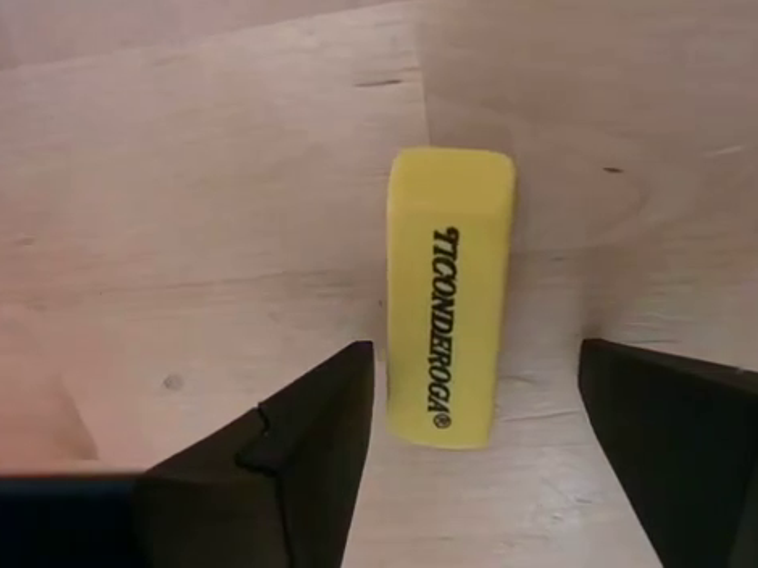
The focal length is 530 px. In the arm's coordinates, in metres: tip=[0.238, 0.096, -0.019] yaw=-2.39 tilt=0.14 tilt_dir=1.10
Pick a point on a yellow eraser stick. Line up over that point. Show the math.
Yellow eraser stick: at (452, 317)
Going straight down, the gripper lands at: (485, 364)
Error right in the image ≈ -0.006 m
Error up in the image ≈ 0.017 m
Image right, in the arm's axes = (cos(yaw), sin(yaw)) = (cos(-2.39), sin(-2.39)) = (-0.731, -0.683)
Image up, in the arm's axes = (-sin(yaw), cos(yaw)) = (0.683, -0.731)
Move = error right · image right + error up · image up = -0.006 · (-0.731, -0.683) + 0.017 · (0.683, -0.731) = (0.016, -0.008) m
New position = tip + move = (0.238, 0.096) + (0.016, -0.008) = (0.254, 0.088) m
Distance to move = √(0.016² + (-0.008)²) = 0.018 m
Lined up before the move (within 0.02 m)? 0.018 < 0.02, so yes
